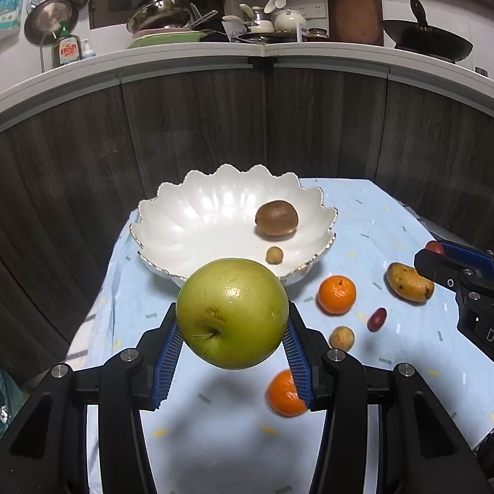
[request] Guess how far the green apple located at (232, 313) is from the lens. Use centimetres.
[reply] 8.3 centimetres
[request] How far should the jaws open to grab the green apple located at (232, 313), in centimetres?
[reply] 4.5 centimetres
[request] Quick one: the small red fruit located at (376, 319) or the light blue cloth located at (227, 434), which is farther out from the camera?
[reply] the small red fruit
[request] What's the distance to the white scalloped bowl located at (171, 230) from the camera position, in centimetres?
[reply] 38.0 centimetres
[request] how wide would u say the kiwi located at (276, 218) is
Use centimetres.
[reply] 6.5 centimetres
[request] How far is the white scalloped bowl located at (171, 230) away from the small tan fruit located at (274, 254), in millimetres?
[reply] 167 millimetres
